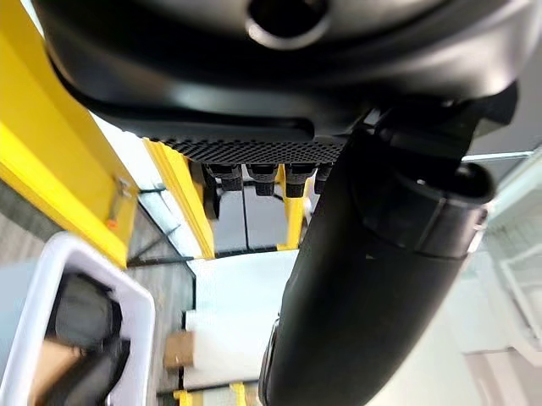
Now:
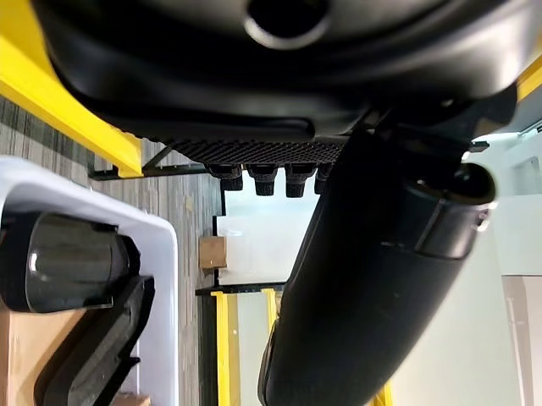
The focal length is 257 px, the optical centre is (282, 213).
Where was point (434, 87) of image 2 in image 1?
on the gripper
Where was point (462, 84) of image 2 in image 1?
on the gripper
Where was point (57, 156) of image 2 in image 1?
hidden
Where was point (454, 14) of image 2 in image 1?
on the gripper
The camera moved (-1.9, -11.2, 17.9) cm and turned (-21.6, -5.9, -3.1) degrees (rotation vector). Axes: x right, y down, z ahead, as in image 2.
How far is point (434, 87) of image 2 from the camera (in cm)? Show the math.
In image 1: it moves with the camera, so can't triangulate
Depth ~ 4.9 cm
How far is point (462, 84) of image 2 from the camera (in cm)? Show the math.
In image 1: it moves with the camera, so can't triangulate
Depth ~ 4.8 cm
